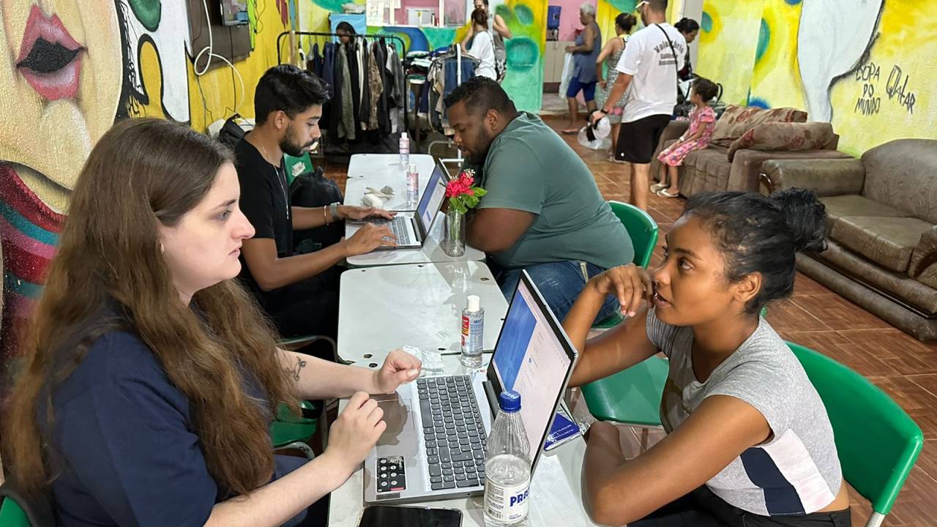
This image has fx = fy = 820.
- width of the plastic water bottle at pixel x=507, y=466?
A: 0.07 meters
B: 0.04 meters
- A: 0.07 meters
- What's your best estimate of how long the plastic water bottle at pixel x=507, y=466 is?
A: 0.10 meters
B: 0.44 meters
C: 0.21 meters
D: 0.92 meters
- C: 0.21 meters
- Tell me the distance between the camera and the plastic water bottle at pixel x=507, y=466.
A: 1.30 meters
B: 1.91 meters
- A: 1.30 meters
